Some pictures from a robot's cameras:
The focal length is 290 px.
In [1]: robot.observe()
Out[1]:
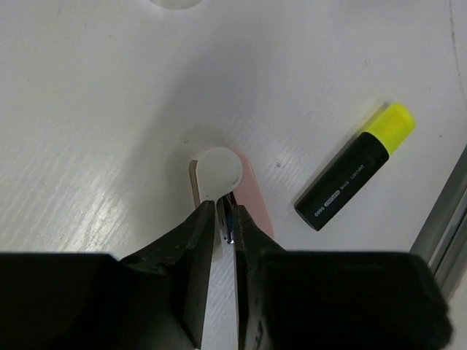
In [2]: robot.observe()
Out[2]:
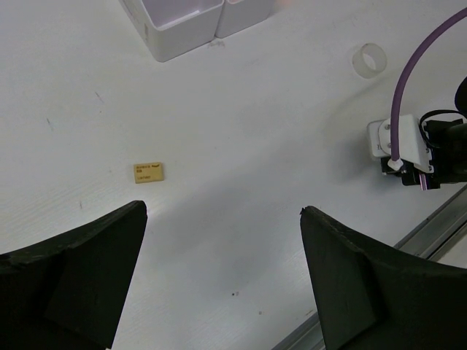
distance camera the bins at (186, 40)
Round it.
approximately 36 cm
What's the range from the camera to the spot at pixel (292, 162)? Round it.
approximately 40 cm
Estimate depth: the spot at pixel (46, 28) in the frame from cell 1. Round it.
approximately 15 cm
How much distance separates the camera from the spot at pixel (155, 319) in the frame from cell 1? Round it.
approximately 6 cm
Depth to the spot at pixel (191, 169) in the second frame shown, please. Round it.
approximately 37 cm
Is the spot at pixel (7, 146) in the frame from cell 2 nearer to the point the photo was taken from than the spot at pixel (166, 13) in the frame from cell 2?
yep
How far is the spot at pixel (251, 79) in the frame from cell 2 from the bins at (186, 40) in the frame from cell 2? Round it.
approximately 10 cm
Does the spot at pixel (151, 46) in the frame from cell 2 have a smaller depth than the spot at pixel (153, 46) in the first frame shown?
nope
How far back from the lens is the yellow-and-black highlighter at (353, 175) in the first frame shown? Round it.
approximately 19 cm
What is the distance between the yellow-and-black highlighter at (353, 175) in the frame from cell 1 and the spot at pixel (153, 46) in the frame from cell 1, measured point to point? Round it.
approximately 15 cm
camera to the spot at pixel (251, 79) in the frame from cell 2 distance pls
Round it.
approximately 41 cm
